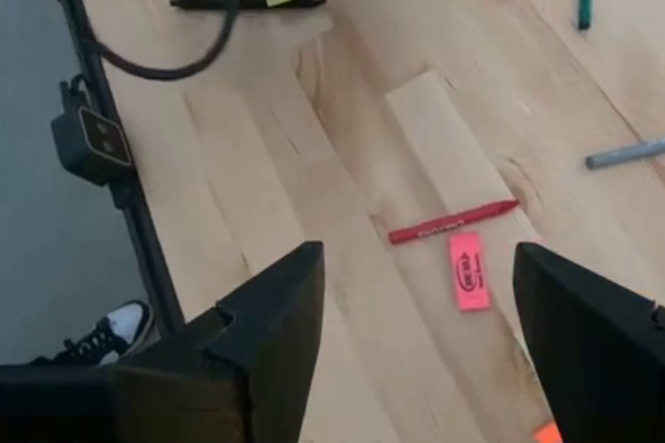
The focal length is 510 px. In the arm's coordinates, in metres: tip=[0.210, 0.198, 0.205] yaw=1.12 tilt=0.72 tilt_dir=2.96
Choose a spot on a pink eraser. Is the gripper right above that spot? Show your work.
Pink eraser: at (470, 273)
Going straight down, the gripper lands at: (474, 317)
Error right in the picture ≈ -0.001 m
Error up in the picture ≈ 0.026 m
Picture right, in the arm's axes = (cos(yaw), sin(yaw)) = (cos(1.12), sin(1.12)) = (0.436, 0.900)
Picture up, in the arm's axes = (-sin(yaw), cos(yaw)) = (-0.900, 0.436)
Move = error right * picture right + error up * picture up = -0.001 * (0.436, 0.900) + 0.026 * (-0.900, 0.436) = (-0.024, 0.010) m
Target = tip + move = (0.210, 0.198) + (-0.024, 0.010) = (0.186, 0.208) m
Distance to move = sqrt((-0.024)^2 + 0.010^2) = 0.026 m
Lined up (within 0.02 m)? 0.026 >= 0.02, so no
